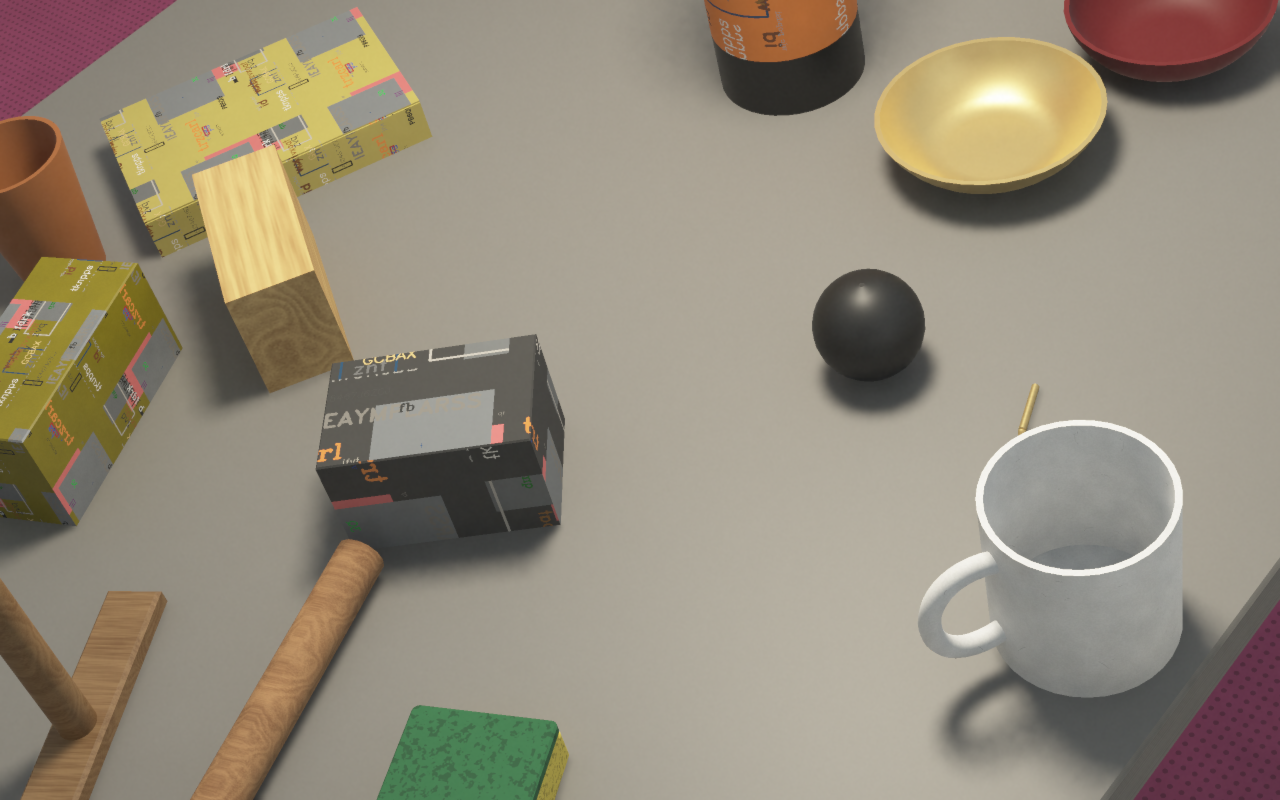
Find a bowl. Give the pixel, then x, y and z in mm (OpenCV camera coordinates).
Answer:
(990, 114), at (200, -163, 1107)

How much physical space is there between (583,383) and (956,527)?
8.83 inches

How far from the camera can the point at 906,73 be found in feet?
3.626

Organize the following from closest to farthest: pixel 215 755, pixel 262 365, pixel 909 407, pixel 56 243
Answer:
pixel 215 755 < pixel 909 407 < pixel 262 365 < pixel 56 243

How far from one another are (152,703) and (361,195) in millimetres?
367

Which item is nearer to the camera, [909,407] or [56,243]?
[909,407]

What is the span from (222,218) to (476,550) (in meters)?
0.255

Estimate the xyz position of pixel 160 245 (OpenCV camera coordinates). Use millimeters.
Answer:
(-289, -93, 1172)

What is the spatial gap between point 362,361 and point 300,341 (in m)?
0.090

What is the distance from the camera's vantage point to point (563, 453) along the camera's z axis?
998 mm

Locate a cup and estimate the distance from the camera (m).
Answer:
[41,199], 1.114 m

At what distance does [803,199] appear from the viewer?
1.096m

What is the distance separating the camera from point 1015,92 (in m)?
1.109

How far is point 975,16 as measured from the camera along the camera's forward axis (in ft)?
3.865

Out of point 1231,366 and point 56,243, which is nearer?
point 1231,366

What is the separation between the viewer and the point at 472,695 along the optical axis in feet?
2.973

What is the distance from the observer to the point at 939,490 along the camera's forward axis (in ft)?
3.062

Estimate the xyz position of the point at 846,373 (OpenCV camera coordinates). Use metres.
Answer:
(0.103, -0.013, 0.971)

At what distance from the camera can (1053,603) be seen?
79.6cm
